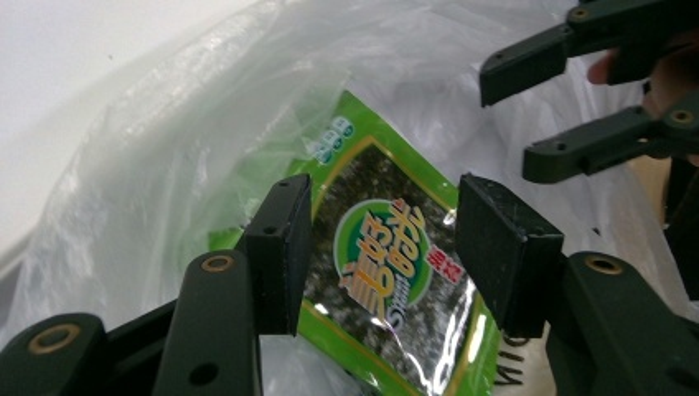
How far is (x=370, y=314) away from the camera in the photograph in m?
0.151

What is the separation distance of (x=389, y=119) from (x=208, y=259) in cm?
15.6

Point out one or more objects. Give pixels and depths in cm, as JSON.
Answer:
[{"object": "packet", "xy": [388, 273], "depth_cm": 16.2}]

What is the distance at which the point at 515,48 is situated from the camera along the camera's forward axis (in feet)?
0.533

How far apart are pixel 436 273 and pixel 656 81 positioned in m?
0.136

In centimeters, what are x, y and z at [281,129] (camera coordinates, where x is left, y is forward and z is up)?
(3.3, 17.0, 3.3)

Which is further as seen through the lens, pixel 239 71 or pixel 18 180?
pixel 239 71

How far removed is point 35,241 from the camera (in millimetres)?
126

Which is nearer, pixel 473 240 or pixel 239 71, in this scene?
pixel 473 240

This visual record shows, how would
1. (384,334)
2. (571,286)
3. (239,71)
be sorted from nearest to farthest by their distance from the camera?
(571,286)
(384,334)
(239,71)

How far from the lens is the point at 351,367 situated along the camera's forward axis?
138mm

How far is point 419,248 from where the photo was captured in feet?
0.566

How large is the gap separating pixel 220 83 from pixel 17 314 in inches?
4.66

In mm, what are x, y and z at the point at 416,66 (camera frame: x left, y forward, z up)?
(-43, 232, 85)

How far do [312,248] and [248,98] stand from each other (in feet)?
0.266

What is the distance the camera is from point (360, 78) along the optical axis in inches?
8.19

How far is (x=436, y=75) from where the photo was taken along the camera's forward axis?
0.777 feet

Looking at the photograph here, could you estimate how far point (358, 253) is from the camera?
158 millimetres
